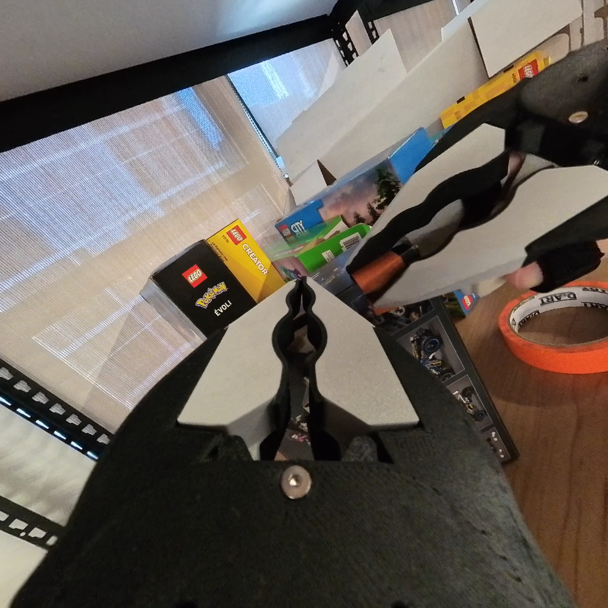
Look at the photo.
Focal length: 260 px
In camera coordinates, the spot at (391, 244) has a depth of 5.6 inches.
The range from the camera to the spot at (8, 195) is 15.9 inches.
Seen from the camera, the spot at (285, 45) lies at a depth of 27.8 inches.
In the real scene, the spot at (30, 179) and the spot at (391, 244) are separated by 23.5 inches, point to point.
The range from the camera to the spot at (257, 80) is 26.3 inches.
